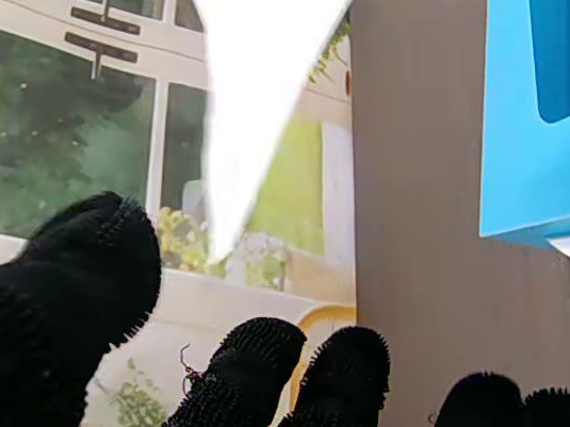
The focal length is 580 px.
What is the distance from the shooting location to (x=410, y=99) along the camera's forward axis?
52.2 centimetres

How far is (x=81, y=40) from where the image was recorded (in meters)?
0.527

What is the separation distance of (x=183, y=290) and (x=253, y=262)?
0.072m

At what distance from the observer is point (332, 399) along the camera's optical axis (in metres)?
0.126

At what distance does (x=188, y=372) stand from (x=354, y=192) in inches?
9.96

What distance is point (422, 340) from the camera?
0.446 meters

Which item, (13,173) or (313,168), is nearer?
(13,173)

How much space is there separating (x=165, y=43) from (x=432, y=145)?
0.910 feet

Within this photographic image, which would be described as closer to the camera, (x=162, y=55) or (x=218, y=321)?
(x=218, y=321)

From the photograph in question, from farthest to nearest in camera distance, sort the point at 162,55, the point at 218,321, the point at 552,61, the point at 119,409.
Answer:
the point at 162,55 > the point at 218,321 > the point at 119,409 > the point at 552,61

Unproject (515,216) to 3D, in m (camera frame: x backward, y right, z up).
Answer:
(-0.297, 0.111, -0.002)

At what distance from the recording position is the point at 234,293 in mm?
498

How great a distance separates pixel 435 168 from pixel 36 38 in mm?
362

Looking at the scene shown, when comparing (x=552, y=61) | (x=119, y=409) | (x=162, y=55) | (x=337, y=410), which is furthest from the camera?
(x=162, y=55)

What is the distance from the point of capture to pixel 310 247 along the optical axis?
0.553 metres

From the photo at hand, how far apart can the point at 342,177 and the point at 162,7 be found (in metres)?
0.252

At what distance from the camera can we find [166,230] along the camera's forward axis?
491 mm

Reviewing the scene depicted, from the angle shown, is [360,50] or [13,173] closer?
[13,173]

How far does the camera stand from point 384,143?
21.83 inches

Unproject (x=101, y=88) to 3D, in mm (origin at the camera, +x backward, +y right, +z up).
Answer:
(-517, -167, 113)

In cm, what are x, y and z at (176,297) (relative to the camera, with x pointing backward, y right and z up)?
(-47.0, -9.0, -6.9)

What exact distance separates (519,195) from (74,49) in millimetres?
405

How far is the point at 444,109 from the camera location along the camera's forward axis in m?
0.471
